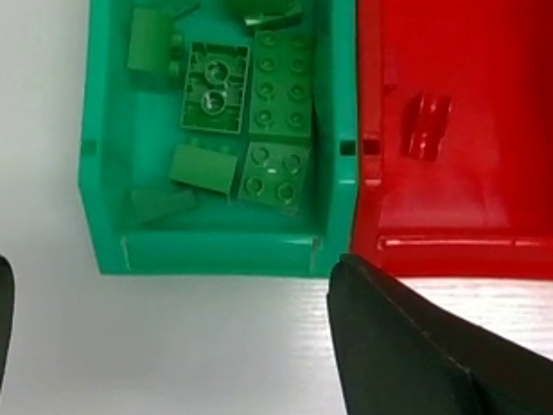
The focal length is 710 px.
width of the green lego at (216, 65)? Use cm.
3.2
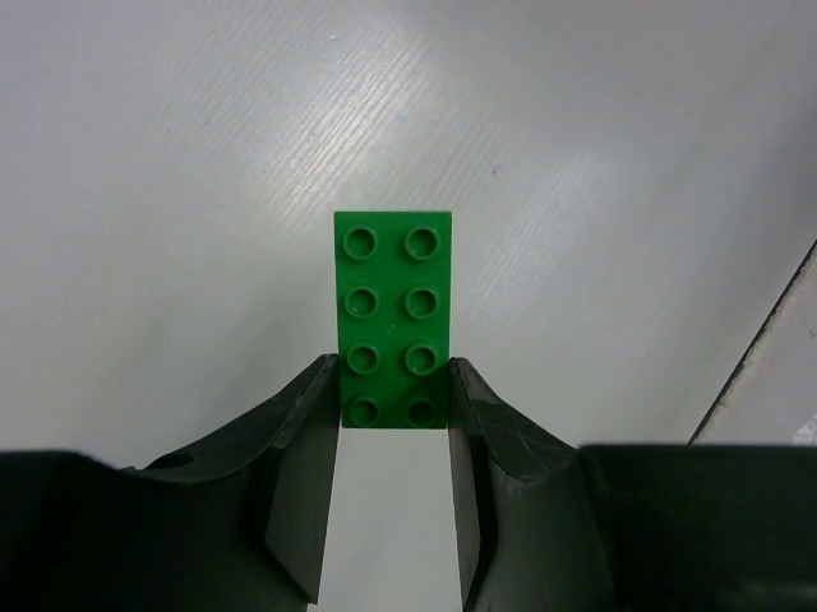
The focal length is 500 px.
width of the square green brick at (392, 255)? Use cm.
3.1
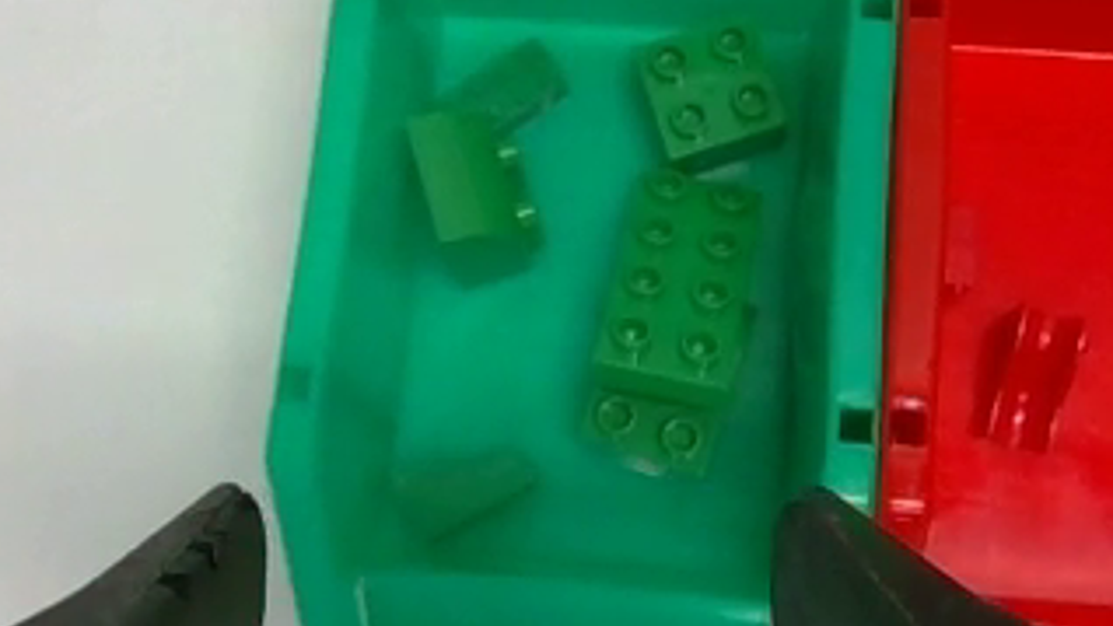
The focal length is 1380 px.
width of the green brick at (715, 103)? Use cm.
3.0
